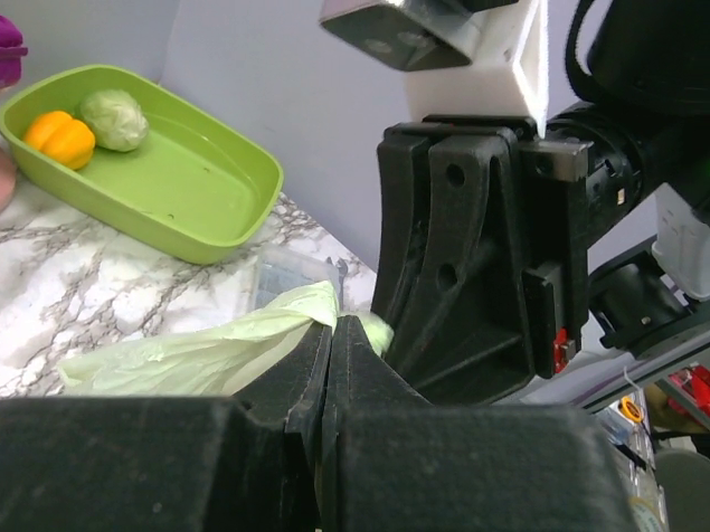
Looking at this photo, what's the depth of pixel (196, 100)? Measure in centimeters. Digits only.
89.7
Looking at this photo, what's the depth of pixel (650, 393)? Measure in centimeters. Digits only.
129.6
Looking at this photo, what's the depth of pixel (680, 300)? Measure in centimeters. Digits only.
40.9
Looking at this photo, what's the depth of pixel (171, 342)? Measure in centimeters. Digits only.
14.9
